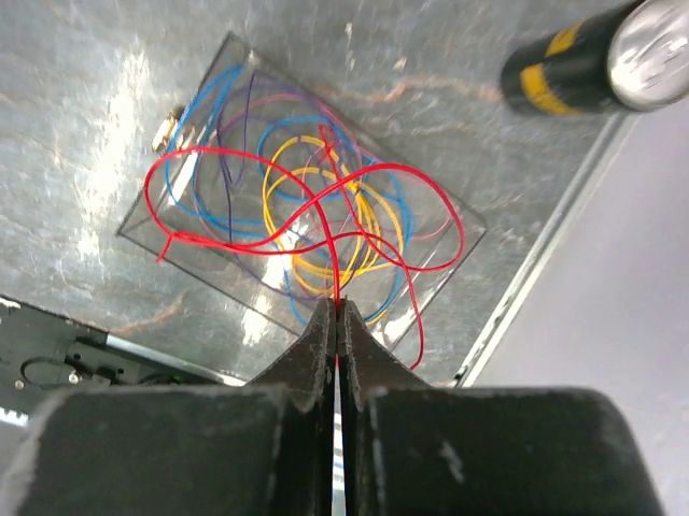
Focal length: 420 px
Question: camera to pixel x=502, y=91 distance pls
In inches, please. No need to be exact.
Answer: Around 14 inches.

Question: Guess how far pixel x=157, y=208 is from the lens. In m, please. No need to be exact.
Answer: Pixel x=157, y=208 sits about 0.36 meters away.

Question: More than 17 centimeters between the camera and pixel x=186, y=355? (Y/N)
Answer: Y

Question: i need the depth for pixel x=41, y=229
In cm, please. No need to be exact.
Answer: Close to 36 centimeters.

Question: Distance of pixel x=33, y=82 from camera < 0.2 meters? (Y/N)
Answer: N

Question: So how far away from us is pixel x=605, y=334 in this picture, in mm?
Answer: 343 millimeters.

